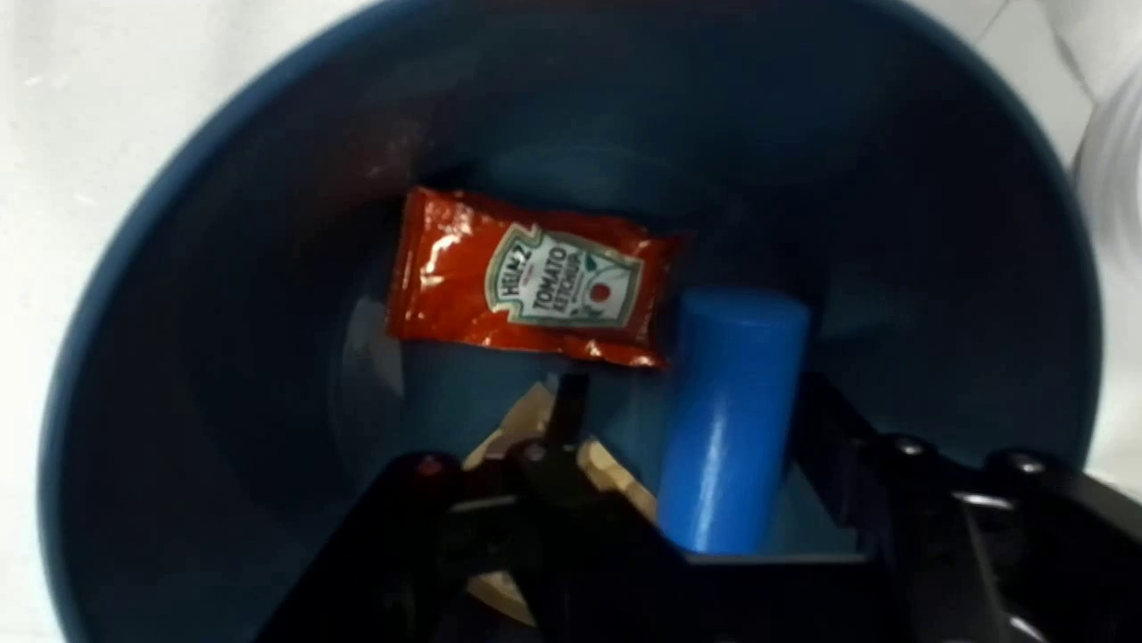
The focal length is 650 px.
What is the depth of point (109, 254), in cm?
7.6
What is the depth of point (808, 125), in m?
0.122
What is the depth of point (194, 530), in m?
0.111
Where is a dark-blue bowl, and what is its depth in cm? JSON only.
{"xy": [192, 170], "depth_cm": 7.5}
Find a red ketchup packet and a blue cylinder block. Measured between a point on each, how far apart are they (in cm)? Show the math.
Red ketchup packet: at (535, 277), depth ≈ 14.3 cm
Blue cylinder block: at (727, 420), depth ≈ 14.9 cm
Offset in the image plane ≈ 5.4 cm
Depth offset = 14.9 - 14.3 = 0.6 cm
Total distance = sqrt(offset in the image plane^2 + depth offset^2) = sqrt(5.4^2 + 0.6^2) = 5.4 cm
